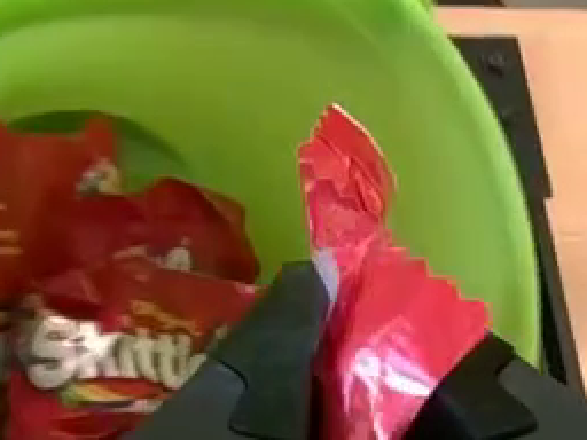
Distance from camera to the spot at pixel <274, 331>: does it exceed 4 cm? Answer in JSON. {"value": true}
From the camera, how far is the red wrapper at <377, 324> in cm? Answer in JSON. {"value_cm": 8.0}
Taking 10 cm as the threshold, is the spot at pixel <221, 388> beyond it from the camera? Answer in JSON. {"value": false}
Could you work out the distance between the red wrapper at <377, 324> and the spot at pixel <342, 182> in cm? Answer in JSON. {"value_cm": 2.3}
Say how far the spot at pixel <221, 388> is from the spot at pixel <274, 331>. Report lengths in cm. Answer in JSON. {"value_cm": 1.4}
Of the spot at pixel <432, 335> and the spot at pixel <143, 358>, which one is farther from the camera? Answer in JSON. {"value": "spot at pixel <143, 358>"}
how much further back is the spot at pixel <409, 122> compared to the spot at pixel <342, 182>
Report lengths in cm. Answer in JSON. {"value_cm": 5.8}
How far away from the viewer does the spot at pixel <496, 372> sit in cm? Answer in JSON. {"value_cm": 7.2}
